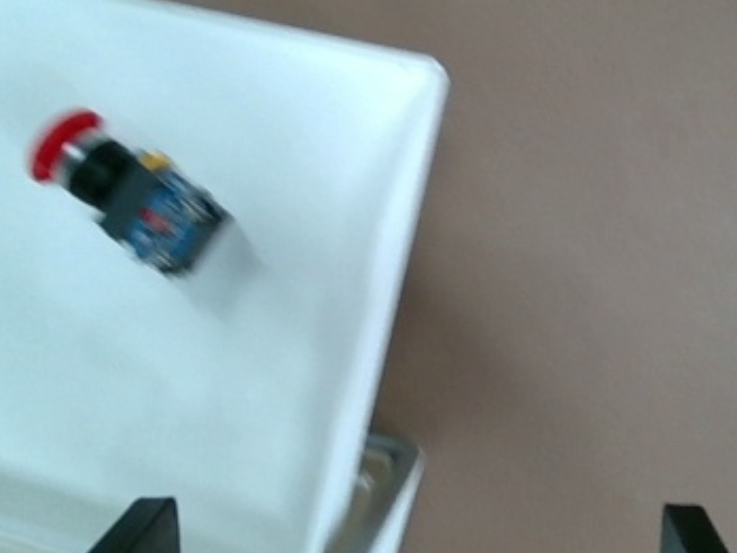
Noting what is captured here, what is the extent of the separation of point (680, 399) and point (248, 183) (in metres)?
0.283

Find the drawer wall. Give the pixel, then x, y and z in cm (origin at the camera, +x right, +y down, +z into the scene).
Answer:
(371, 265), at (0.2, -0.5, 36.3)

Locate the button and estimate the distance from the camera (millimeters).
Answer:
[128,198], 358 millimeters

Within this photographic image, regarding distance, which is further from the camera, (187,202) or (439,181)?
(439,181)

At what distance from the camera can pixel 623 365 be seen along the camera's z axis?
1.579 feet

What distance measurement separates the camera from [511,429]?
501 mm

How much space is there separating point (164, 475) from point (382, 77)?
0.675ft

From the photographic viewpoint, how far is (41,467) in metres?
0.409

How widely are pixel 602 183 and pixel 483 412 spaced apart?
0.157m

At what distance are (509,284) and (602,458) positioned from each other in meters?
0.119

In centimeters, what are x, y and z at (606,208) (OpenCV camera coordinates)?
(14.2, -4.0, 47.6)

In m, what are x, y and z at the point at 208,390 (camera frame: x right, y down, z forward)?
(-0.071, 0.051, 0.387)

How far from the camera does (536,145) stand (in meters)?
0.482

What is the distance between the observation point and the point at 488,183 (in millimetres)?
491

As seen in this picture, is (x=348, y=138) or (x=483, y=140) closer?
(x=348, y=138)

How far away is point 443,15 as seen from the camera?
19.22 inches

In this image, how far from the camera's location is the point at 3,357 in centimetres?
41.0

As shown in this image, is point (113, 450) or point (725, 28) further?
point (725, 28)

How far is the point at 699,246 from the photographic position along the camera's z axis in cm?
46.4
